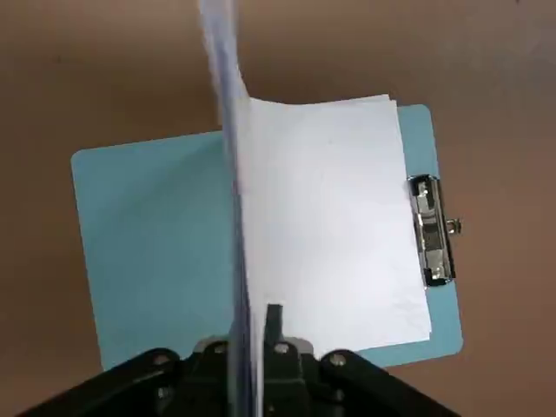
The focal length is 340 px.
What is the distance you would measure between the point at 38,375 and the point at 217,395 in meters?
0.274

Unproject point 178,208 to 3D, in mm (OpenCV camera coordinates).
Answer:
(-84, -4, 279)

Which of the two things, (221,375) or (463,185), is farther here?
(463,185)

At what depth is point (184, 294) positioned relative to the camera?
279mm

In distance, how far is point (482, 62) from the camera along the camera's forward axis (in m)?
0.297

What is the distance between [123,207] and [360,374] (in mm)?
242

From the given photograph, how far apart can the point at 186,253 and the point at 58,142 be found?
0.457ft

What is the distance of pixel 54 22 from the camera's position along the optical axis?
0.276 meters

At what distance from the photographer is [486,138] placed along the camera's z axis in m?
0.297

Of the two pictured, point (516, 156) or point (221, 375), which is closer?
point (221, 375)

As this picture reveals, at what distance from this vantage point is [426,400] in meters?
0.085

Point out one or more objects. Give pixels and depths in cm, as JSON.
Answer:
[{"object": "paper", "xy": [330, 216], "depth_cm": 28.5}, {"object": "board", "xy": [148, 234], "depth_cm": 27.8}, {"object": "clip", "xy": [430, 230], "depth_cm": 29.0}]

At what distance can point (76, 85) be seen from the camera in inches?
10.88

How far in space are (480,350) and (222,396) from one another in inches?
11.40

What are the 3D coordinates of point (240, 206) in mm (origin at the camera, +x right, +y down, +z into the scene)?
(-17, -3, 143)

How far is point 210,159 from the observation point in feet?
0.922

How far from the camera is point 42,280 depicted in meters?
0.274
